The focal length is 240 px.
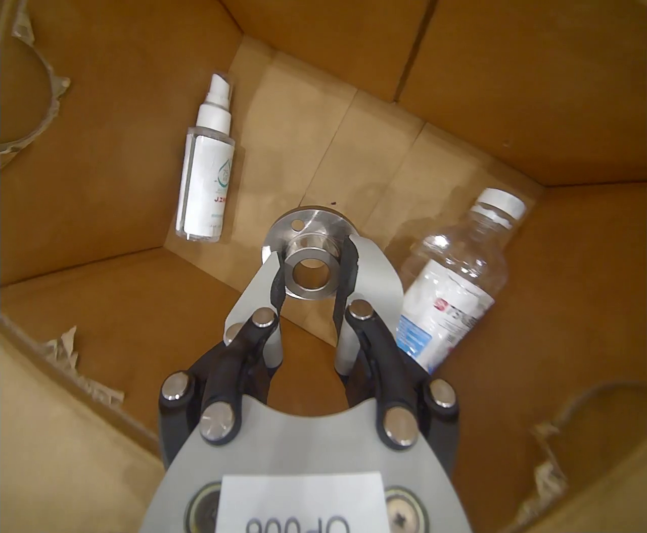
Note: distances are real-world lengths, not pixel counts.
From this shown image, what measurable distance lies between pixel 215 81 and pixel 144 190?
4.15 inches

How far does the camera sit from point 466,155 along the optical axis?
0.195 m

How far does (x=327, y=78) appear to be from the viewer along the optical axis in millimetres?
200

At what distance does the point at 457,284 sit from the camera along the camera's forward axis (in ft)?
0.514

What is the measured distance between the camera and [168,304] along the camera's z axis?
0.193 m

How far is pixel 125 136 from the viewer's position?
0.518ft

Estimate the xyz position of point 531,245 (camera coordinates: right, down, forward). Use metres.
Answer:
(0.165, -0.009, 0.173)

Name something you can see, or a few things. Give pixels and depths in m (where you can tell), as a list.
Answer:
- clear water bottle (454, 282)
- small spray bottle (207, 187): 0.201 m
- round metal flange (309, 252): 0.129 m

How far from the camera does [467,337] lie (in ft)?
0.607

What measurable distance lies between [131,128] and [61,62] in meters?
0.054

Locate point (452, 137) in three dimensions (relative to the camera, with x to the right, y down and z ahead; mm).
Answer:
(115, -100, 194)

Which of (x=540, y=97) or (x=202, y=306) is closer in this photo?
(x=540, y=97)

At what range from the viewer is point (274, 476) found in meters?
0.048

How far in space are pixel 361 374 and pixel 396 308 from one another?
0.100ft

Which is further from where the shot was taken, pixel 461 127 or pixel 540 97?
pixel 461 127

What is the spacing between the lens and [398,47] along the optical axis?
0.420 ft

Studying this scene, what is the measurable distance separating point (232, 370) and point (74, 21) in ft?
0.582

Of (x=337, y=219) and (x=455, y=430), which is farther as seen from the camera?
(x=337, y=219)
